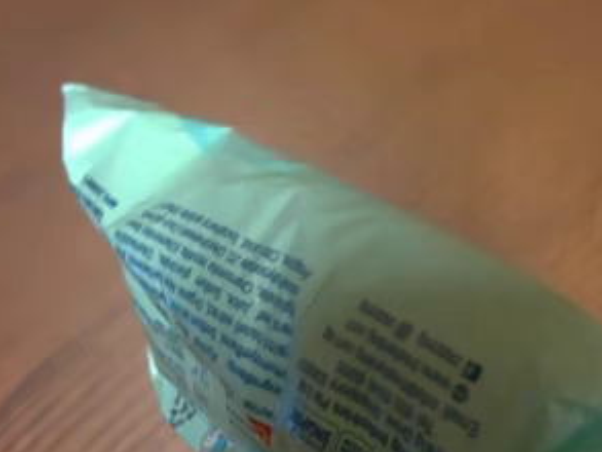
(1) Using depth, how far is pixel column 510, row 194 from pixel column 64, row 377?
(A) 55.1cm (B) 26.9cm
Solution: B
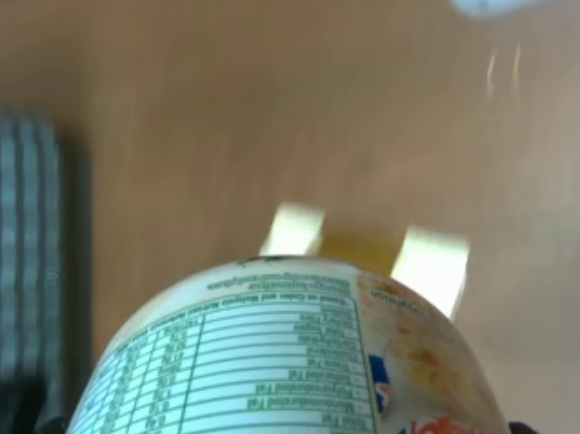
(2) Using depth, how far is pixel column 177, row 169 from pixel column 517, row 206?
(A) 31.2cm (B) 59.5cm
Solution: A
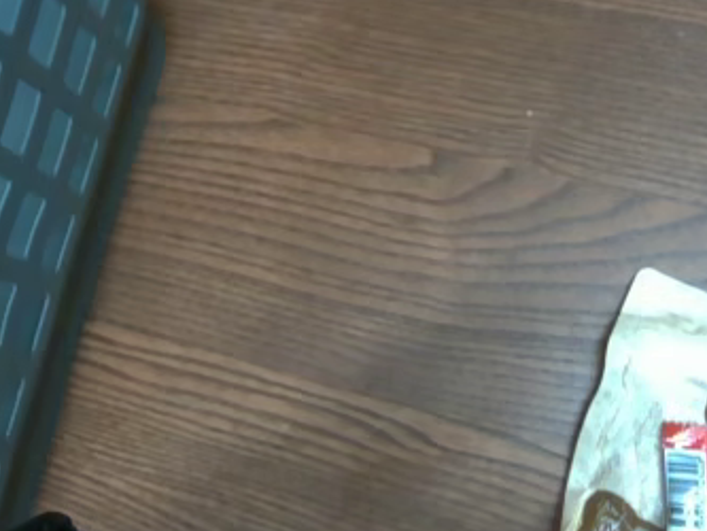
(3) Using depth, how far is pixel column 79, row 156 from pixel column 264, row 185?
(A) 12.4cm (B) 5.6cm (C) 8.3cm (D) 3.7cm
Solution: C
